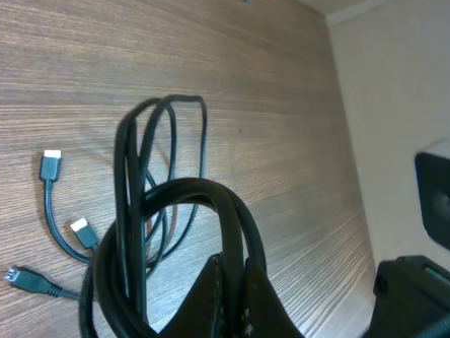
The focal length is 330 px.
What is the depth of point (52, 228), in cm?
28.2
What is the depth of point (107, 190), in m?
0.329
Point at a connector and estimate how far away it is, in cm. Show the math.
Position in the image: (24, 278)
Opposite edges: (6, 272), (78, 298)
Span in pixels = sqrt((78 - 6)^2 + (298 - 272)^2) = 77 px
Real span: about 6.2 cm
Depth = focal length * real span / span in pixels = 330 * 6.2 / 77 = 26.6 cm
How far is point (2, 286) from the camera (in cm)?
25.2
